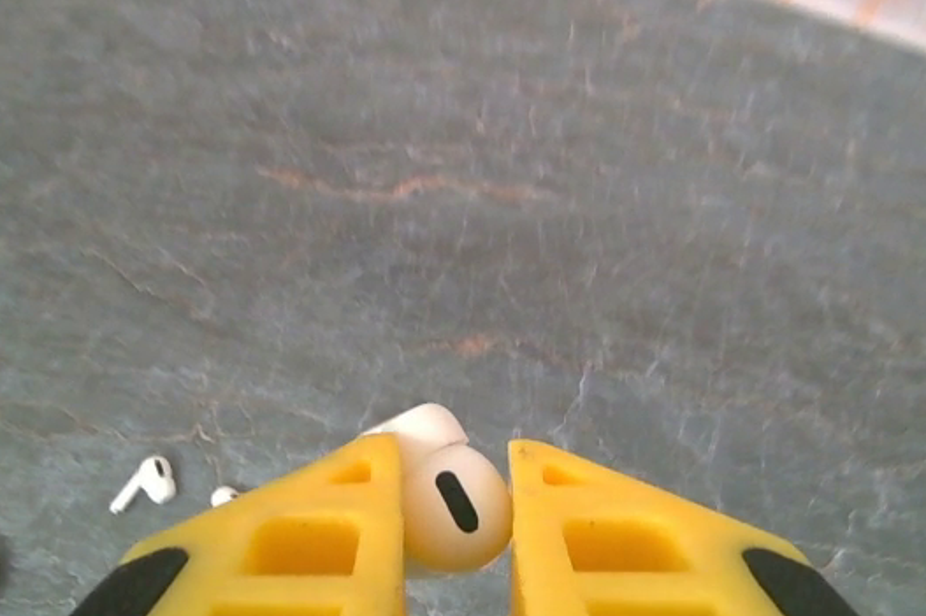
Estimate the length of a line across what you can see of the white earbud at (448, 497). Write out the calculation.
True span ≈ 2.2 cm
Edge pixels: (419, 405), (472, 571)
Span in pixels = sqrt((472 - 419)^2 + (571 - 405)^2) = 174 px
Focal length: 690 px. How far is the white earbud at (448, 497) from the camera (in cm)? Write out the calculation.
Distance from the camera = focal length * true span / span in pixels = 690 * 2.2 / 174 = 8.7 cm
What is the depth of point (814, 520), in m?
0.319
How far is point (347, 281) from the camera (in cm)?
40.0
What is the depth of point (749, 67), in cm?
46.9
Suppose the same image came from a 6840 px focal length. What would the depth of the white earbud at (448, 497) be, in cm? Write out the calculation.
Distance from the camera = focal length * true span / span in pixels = 6840 * 2.2 / 174 = 86.5 cm
